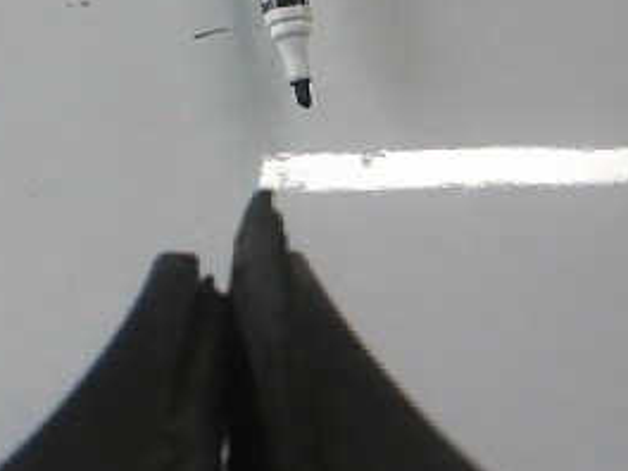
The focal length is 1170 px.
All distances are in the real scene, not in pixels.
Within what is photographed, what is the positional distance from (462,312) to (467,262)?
0.015 m

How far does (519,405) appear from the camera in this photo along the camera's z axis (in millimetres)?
373

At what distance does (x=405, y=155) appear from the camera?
14.69 inches

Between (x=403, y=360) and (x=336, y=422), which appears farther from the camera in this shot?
(x=403, y=360)

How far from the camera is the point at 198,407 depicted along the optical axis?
8.6 cm

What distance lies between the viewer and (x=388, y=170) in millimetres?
372

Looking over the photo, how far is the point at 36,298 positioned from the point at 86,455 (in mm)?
292

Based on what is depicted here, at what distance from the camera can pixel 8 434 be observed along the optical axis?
358mm

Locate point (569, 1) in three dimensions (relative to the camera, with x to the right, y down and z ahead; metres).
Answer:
(0.083, -0.076, 0.380)

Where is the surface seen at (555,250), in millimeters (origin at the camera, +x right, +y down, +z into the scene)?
(75, 4, 376)

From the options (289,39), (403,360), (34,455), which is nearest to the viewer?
(34,455)

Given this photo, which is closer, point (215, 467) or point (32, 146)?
point (215, 467)

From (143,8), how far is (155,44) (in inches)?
0.49

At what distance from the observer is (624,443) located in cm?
37.6

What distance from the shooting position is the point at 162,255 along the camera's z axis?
0.338 metres

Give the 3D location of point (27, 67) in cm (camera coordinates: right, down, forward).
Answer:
(-9.1, -5.2, 36.3)

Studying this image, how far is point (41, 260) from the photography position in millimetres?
361

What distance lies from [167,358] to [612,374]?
0.304 meters

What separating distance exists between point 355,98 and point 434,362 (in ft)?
0.278

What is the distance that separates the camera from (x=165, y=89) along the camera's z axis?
367 mm

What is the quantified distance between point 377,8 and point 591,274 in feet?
0.349

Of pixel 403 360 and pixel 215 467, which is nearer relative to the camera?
pixel 215 467

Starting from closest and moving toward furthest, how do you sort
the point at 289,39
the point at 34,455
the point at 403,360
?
the point at 34,455, the point at 289,39, the point at 403,360
